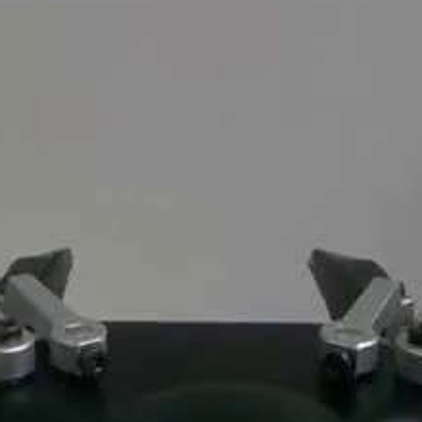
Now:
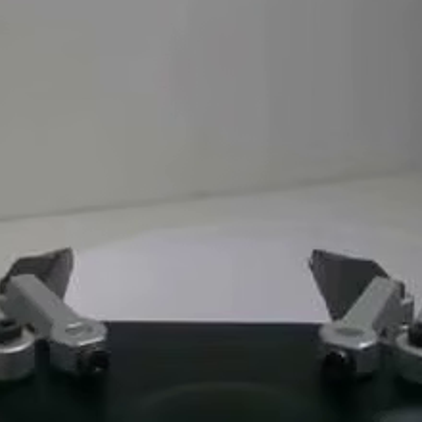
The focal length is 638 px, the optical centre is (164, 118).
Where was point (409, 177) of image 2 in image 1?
out of view
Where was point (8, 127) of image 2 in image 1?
hidden
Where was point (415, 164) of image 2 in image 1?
out of view
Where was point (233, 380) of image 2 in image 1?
on the gripper
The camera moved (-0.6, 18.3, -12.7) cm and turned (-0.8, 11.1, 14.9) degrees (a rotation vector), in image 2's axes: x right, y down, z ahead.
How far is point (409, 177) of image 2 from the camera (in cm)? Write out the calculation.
Match in image 1: out of view, so can't triangulate
Depth ≈ 67.9 cm
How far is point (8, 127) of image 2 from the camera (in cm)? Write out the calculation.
Match in image 1: hidden, so can't triangulate
Depth ≈ 67.8 cm
